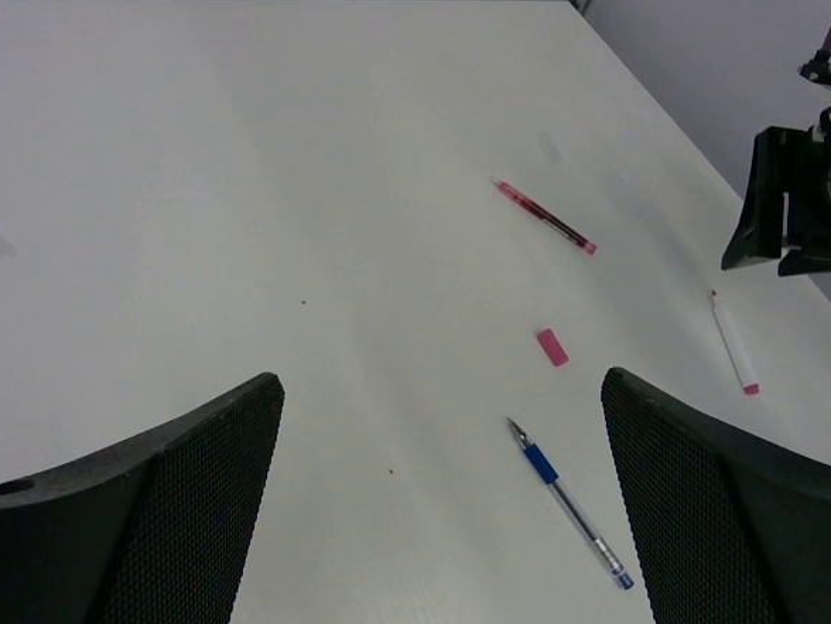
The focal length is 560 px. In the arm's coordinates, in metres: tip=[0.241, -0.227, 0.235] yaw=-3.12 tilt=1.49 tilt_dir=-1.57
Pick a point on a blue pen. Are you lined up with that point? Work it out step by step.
Blue pen: at (540, 463)
Spot straight below the gripper: (317, 552)
Gap right in the picture ~ 0.148 m
Gap up in the picture ~ 0.068 m
Picture right, in the arm's axes = (cos(yaw), sin(yaw)) = (cos(-3.12), sin(-3.12)) = (-1.000, -0.022)
Picture up, in the arm's axes = (-sin(yaw), cos(yaw)) = (0.022, -1.000)
Move = gap right * picture right + gap up * picture up = 0.148 * (-1.000, -0.022) + 0.068 * (0.022, -1.000) = (-0.147, -0.071) m
Target = tip + move = (0.241, -0.227) + (-0.147, -0.071) = (0.094, -0.298) m
Distance to move = sqrt((-0.147)**2 + (-0.071)**2) = 0.163 m
Lined up (within 0.02 m)? 0.163 >= 0.02, so no
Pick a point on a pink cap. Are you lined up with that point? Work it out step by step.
Pink cap: at (546, 338)
Spot straight below the gripper: (317, 552)
Gap right in the picture ~ 0.164 m
Gap up in the picture ~ 0.175 m
Picture right, in the arm's axes = (cos(yaw), sin(yaw)) = (cos(-3.12), sin(-3.12)) = (-1.000, -0.022)
Picture up, in the arm's axes = (-sin(yaw), cos(yaw)) = (0.022, -1.000)
Move = gap right * picture right + gap up * picture up = 0.164 * (-1.000, -0.022) + 0.175 * (0.022, -1.000) = (-0.160, -0.179) m
Target = tip + move = (0.241, -0.227) + (-0.160, -0.179) = (0.081, -0.406) m
Distance to move = sqrt((-0.160)**2 + (-0.179)**2) = 0.240 m
Lined up (within 0.02 m)? 0.240 >= 0.02, so no
